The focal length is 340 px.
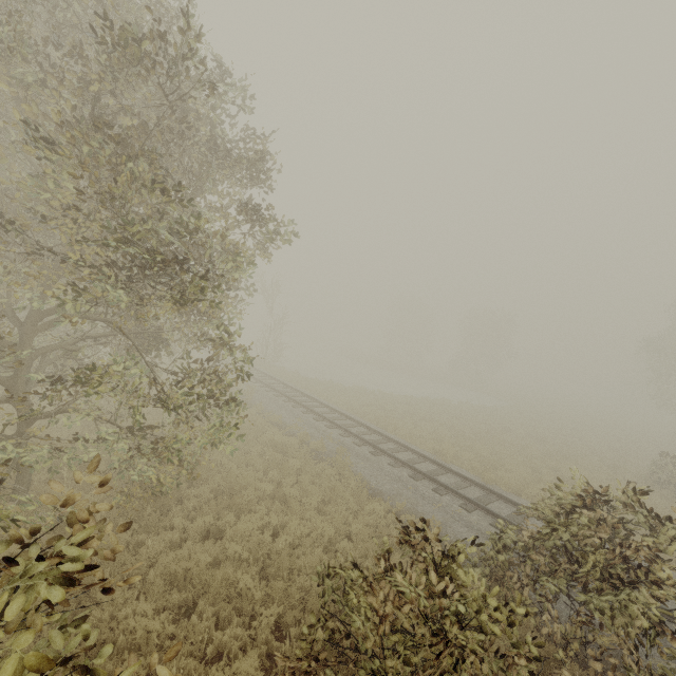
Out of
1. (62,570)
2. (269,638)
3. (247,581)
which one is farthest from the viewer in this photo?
(247,581)

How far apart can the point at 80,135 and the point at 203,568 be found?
23.7ft

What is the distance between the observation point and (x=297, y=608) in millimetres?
6020

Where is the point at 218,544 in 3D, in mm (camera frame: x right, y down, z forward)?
(-2608, 4491, 7352)

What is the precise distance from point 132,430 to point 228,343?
2896 millimetres

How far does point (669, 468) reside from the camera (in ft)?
54.4

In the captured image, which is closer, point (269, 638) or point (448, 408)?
point (269, 638)

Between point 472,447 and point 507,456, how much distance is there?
1704mm

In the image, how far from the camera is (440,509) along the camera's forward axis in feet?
34.0

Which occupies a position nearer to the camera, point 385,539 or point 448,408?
point 385,539

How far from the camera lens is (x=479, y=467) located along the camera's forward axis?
567 inches

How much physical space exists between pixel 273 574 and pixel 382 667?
3631 millimetres

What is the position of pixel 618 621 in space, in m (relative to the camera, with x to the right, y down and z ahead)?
(3.97, 4.02, 4.79)

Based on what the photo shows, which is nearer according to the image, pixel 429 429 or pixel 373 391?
pixel 429 429

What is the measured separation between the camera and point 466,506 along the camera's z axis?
10.5m

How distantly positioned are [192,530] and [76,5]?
33.2ft

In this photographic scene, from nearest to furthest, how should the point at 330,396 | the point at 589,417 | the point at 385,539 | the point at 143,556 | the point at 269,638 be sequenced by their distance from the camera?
the point at 385,539
the point at 269,638
the point at 143,556
the point at 330,396
the point at 589,417

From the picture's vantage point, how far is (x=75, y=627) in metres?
3.22

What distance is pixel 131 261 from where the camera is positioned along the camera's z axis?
14.3ft
